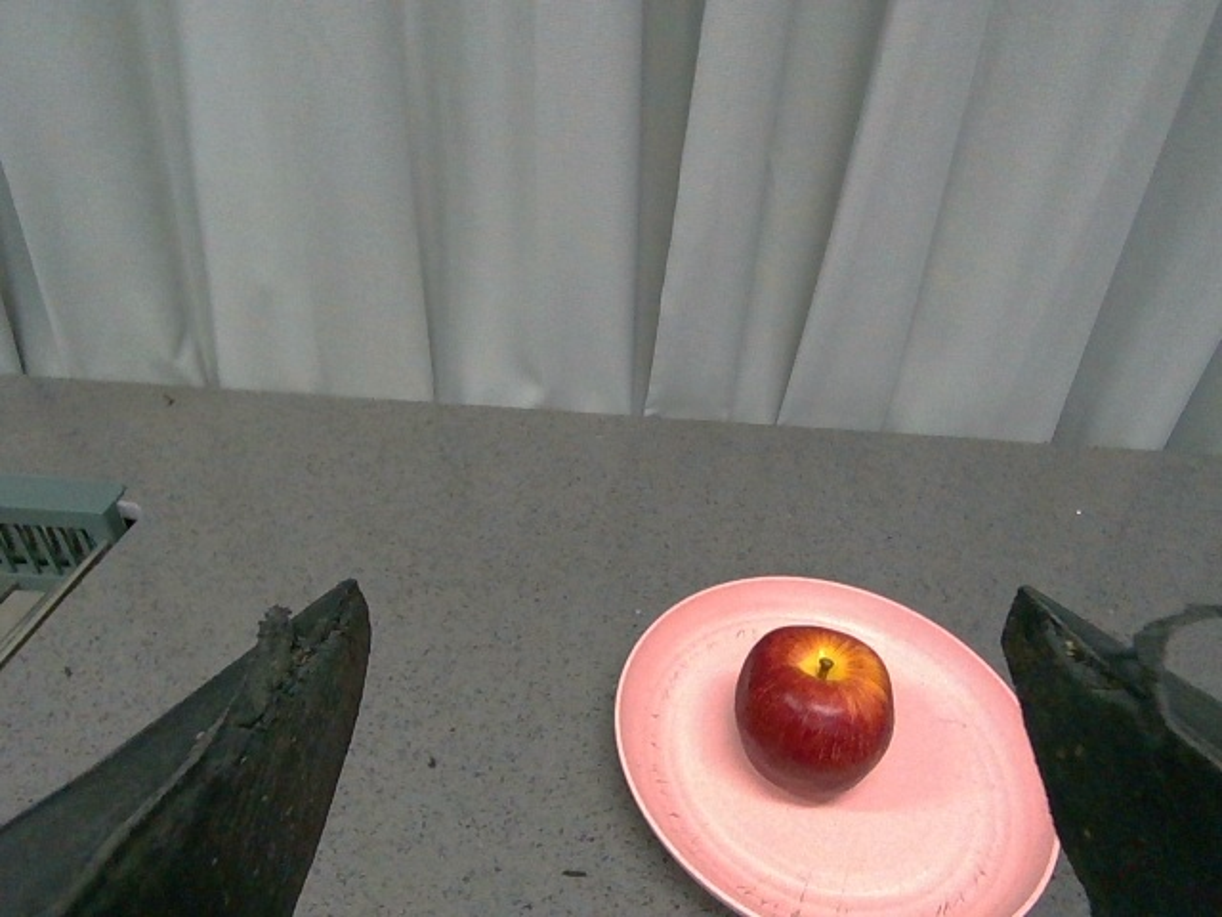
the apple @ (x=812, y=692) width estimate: 7.4 cm
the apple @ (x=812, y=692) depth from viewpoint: 36.0 cm
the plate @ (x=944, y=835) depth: 37.3 cm
